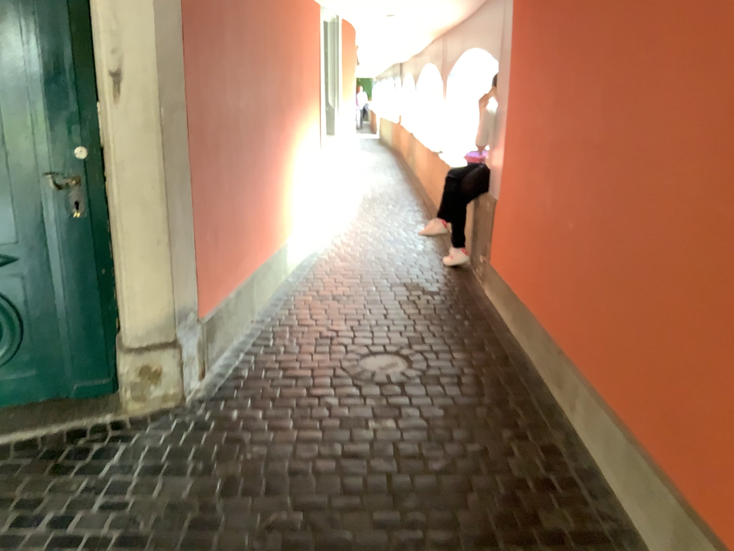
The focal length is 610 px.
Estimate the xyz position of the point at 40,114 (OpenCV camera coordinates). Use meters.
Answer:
(-1.22, -0.61, 2.33)

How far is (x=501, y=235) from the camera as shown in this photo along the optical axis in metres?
3.90

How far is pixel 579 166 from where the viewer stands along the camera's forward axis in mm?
2574

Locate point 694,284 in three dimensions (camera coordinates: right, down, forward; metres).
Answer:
(0.92, 0.02, 1.70)

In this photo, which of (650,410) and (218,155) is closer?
(650,410)

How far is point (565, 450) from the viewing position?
240 cm

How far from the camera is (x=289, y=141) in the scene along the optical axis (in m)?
4.38

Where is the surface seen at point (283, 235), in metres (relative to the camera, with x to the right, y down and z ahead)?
(-0.55, -0.29, 4.39)

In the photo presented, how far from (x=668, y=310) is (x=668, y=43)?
31.7 inches

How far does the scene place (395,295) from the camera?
13.8 feet

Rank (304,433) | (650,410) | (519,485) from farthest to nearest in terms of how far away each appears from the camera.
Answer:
(304,433) > (519,485) > (650,410)

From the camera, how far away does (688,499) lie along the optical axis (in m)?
1.73

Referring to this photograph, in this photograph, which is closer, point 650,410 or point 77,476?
point 650,410

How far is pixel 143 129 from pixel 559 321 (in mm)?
1953

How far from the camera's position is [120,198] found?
2.39m

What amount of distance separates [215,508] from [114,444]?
0.61 meters

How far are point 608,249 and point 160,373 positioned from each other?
1.85 metres

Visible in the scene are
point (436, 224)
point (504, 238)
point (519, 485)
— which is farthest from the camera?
point (436, 224)

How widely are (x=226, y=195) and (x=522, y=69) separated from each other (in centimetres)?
182

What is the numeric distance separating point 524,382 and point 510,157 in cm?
148

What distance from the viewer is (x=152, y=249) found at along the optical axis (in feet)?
8.05

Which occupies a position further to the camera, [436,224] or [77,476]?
[436,224]

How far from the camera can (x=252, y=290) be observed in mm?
3611
